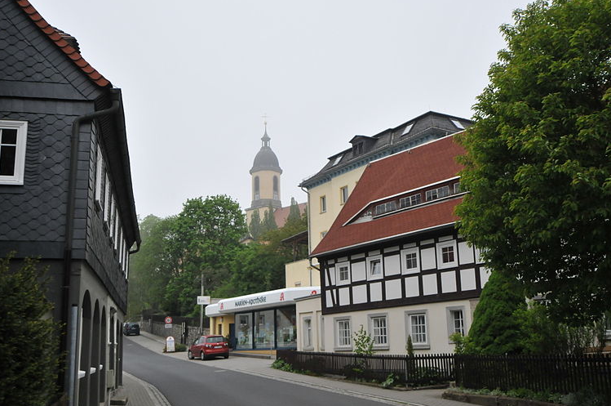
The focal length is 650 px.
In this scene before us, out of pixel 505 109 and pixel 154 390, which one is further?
pixel 154 390

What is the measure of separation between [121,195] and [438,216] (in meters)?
12.7

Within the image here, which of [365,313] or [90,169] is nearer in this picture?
[90,169]

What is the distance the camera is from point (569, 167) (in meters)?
10.5

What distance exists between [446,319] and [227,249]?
146 feet

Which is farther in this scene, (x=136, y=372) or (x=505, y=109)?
(x=136, y=372)

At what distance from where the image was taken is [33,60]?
11.2 meters

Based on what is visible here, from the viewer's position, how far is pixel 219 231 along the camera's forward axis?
224 feet

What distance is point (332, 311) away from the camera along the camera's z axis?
30124 millimetres

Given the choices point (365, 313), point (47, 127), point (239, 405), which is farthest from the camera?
point (365, 313)

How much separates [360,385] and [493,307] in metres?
5.78

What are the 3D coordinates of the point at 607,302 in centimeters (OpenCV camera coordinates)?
(548, 181, 1177)

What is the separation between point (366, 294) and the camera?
28.1m

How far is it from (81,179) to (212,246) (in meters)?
55.9

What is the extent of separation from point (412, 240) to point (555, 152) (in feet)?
50.8

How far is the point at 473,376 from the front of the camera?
16938mm

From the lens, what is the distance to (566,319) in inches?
498

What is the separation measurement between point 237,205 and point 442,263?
4610cm

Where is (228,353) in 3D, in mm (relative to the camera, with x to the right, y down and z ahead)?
(-4969, 9729, 41974)

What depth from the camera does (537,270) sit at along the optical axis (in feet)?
40.8

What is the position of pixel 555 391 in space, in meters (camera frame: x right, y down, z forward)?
(5.46, 4.11, 14.12)

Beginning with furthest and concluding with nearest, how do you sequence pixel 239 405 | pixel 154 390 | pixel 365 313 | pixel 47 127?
pixel 365 313 > pixel 154 390 > pixel 239 405 > pixel 47 127

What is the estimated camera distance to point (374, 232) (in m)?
28.2
